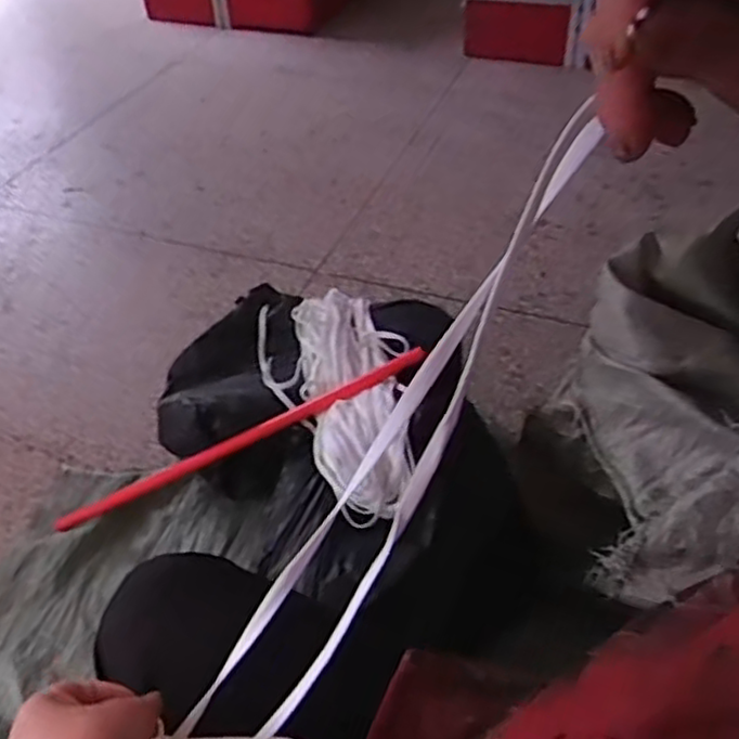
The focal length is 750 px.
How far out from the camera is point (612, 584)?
3.039ft

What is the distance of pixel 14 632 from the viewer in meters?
1.018

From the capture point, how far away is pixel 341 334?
116.0 cm

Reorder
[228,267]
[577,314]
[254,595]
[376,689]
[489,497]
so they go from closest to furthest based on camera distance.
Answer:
[254,595] < [376,689] < [489,497] < [577,314] < [228,267]

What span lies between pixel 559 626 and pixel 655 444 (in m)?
0.274

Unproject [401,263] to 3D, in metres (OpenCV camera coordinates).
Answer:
(0.069, -0.232, 1.645)

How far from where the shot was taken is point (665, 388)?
3.095 ft

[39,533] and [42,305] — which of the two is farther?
[42,305]

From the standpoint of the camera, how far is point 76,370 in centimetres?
143.3

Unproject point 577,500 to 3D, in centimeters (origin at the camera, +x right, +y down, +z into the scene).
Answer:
(28.6, 18.0, 106.0)

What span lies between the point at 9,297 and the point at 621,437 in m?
1.309

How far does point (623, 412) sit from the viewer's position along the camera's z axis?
3.256 ft

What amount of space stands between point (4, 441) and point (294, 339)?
1.841 ft

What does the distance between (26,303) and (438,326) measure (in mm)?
996

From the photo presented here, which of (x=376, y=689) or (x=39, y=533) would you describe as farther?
(x=39, y=533)

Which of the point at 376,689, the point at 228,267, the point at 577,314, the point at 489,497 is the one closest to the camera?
the point at 376,689

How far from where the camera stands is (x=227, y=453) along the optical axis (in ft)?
3.595

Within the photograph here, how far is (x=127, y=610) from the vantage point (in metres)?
0.529

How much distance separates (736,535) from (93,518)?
867 mm

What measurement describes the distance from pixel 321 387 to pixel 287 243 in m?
0.742

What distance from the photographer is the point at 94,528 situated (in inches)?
44.06

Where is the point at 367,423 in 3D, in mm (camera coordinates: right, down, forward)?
(-3, 69, 979)

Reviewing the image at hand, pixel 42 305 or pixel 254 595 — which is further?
pixel 42 305
